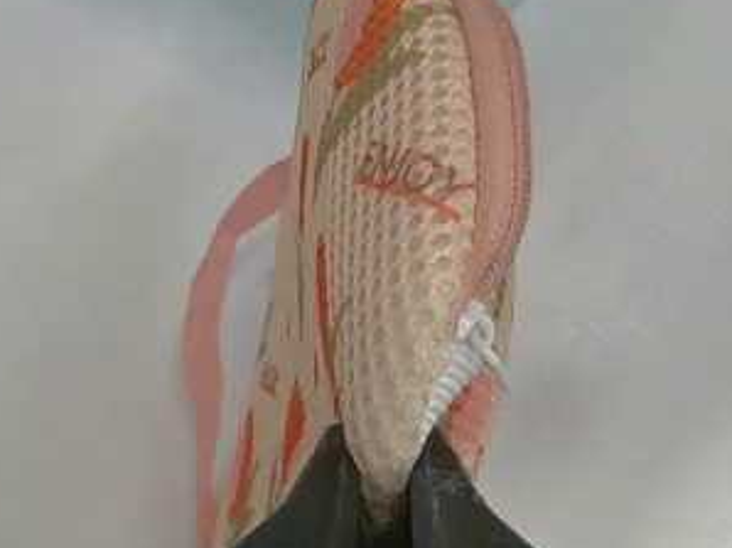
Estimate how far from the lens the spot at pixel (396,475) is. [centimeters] 12.0 centimeters
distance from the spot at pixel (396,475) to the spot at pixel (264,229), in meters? 0.287 meters
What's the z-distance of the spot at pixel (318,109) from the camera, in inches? 6.7 inches
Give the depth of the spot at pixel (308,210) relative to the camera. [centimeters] 16.3 centimeters
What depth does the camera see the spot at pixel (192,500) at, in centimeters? 36.0 centimeters
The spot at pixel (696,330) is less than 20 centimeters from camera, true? no
